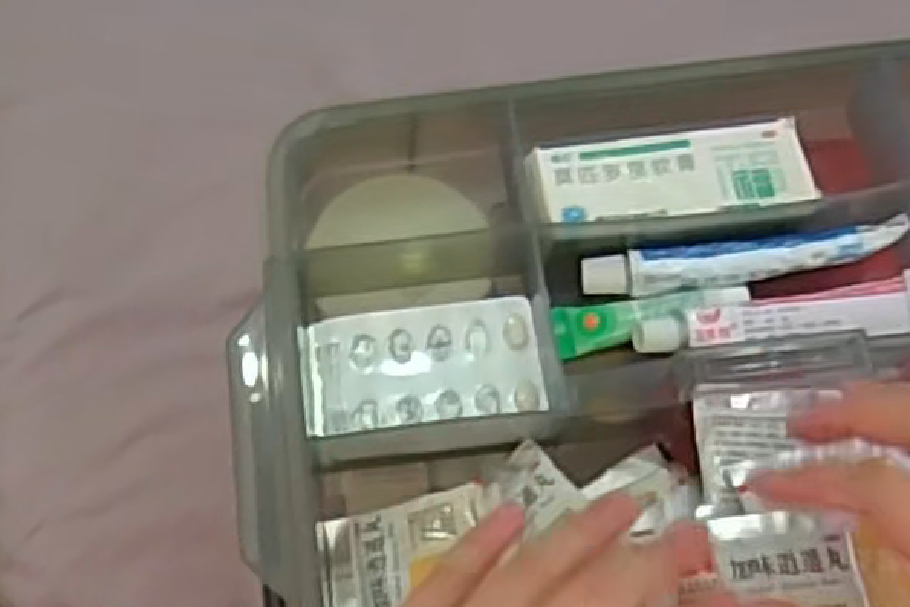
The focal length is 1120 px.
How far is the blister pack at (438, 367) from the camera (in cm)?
42.3
